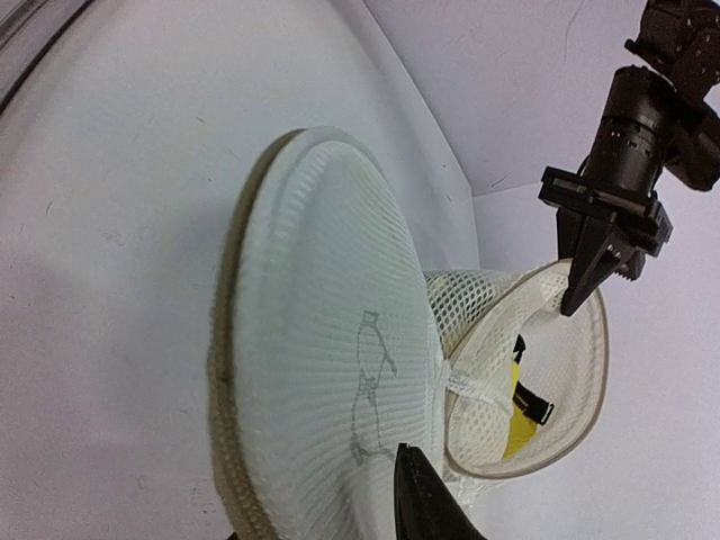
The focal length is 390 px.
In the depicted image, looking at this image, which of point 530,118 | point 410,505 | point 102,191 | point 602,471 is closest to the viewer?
point 410,505

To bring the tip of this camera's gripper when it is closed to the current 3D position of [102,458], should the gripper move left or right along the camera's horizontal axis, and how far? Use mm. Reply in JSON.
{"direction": "left", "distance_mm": 89}

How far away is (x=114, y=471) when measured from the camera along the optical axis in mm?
108

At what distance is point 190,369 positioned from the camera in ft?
0.493

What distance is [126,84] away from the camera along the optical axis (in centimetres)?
13.8

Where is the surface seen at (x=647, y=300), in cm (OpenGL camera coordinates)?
(55.8, -5.7, -58.4)

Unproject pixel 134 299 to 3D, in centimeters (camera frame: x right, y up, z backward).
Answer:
(-8.4, -1.1, -13.3)

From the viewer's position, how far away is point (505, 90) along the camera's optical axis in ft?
1.968

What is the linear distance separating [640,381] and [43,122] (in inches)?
31.74

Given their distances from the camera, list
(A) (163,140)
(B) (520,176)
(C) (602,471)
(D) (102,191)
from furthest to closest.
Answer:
(B) (520,176) → (C) (602,471) → (A) (163,140) → (D) (102,191)

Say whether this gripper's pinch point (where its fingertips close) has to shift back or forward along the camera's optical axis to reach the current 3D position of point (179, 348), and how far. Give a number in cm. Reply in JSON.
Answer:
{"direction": "forward", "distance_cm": 5.3}

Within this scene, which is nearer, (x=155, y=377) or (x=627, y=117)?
(x=155, y=377)

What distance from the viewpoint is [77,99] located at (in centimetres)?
11.6

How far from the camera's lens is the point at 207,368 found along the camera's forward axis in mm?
159

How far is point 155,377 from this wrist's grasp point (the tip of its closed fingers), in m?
0.088

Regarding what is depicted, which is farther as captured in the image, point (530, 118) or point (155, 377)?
point (530, 118)

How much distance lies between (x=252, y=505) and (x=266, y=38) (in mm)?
278

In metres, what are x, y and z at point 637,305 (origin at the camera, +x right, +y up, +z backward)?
(0.537, -0.065, -0.592)

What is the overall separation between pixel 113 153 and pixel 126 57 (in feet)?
0.167

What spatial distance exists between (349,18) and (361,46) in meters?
0.039

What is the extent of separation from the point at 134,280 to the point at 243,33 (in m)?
0.182

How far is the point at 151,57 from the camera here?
0.151m

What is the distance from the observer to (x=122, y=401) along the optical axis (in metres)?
0.119

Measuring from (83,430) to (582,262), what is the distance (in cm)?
29.5

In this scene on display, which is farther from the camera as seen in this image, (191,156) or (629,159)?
(629,159)

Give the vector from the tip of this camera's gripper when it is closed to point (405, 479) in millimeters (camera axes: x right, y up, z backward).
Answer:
(11, 4, 16)

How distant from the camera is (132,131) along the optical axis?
0.140 meters
